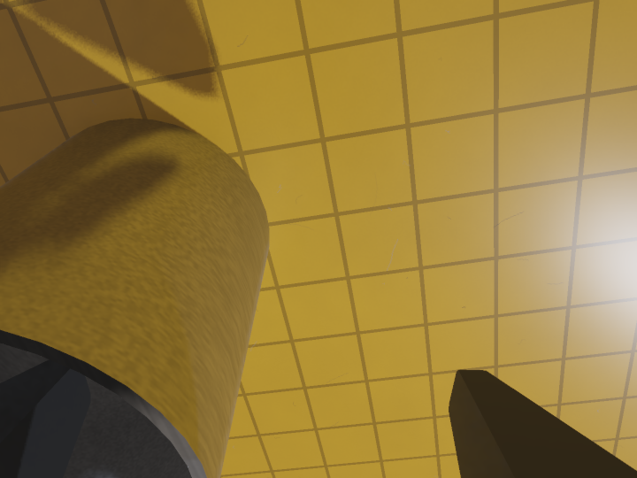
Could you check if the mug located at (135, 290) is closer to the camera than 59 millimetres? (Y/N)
N.
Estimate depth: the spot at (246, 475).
It's 270 millimetres away.
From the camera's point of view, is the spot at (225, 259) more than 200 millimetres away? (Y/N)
N.
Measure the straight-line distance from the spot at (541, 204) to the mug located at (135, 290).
Estimated: 149 millimetres.
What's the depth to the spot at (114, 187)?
The depth is 125 millimetres.
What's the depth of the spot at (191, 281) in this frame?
Depth: 116 millimetres.
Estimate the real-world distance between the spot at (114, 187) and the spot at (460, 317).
Best guess: 150 millimetres.
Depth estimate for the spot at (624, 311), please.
Estimated at 208 millimetres.
